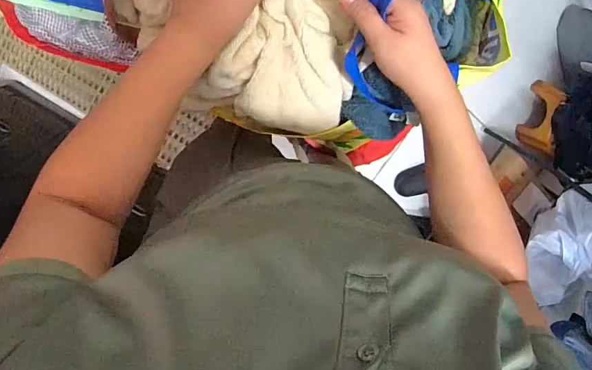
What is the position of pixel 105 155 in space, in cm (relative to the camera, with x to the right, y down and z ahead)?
(-14.2, -2.2, 29.8)

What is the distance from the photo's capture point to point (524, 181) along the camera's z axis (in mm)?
1161

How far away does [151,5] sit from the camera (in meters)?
0.368

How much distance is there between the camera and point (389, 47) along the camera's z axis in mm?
311

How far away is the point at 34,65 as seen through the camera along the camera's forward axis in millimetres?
1031

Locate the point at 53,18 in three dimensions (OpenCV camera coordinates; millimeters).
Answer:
(-308, -223, 463)

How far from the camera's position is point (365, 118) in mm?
431

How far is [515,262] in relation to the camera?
0.334m

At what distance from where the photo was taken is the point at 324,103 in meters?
0.425

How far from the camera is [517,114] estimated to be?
132.9 centimetres

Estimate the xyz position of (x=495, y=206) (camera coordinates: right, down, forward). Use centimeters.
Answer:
(17.0, 1.7, 33.2)

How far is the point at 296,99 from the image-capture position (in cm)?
41.8
